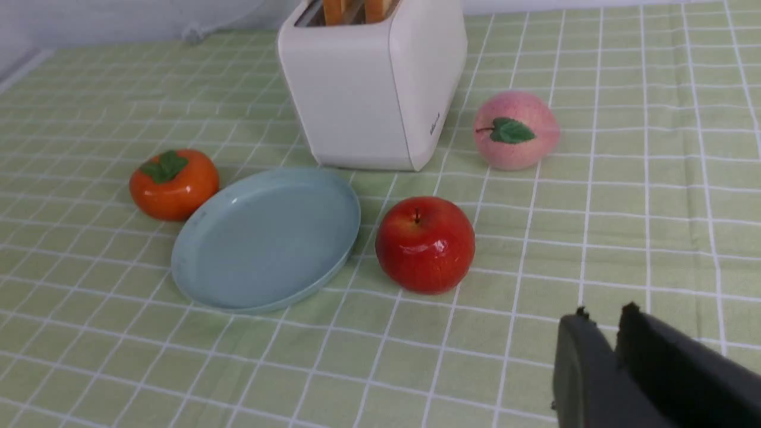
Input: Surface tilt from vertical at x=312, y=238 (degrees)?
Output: 87
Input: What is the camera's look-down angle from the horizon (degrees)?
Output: 43
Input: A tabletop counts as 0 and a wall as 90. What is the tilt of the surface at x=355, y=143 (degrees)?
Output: 90
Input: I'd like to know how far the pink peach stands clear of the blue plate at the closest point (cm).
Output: 12.5
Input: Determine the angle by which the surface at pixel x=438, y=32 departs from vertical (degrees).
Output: 1
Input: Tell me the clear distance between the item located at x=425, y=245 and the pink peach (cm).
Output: 10.1
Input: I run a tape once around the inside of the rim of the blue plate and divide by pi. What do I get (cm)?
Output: 17.4
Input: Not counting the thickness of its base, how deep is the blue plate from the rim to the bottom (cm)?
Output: 1.5
